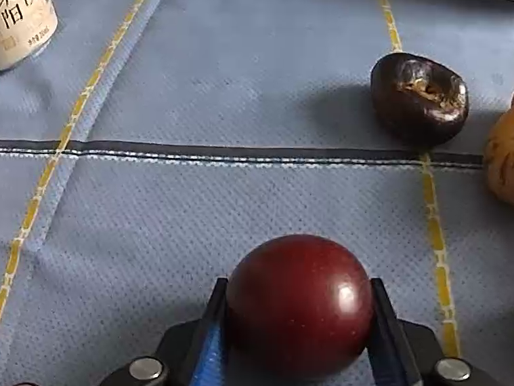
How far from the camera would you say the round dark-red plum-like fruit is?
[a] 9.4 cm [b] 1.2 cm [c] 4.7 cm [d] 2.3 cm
[a]
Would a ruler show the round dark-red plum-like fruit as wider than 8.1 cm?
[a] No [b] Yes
[a]
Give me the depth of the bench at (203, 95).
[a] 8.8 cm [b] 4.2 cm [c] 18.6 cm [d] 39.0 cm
[c]
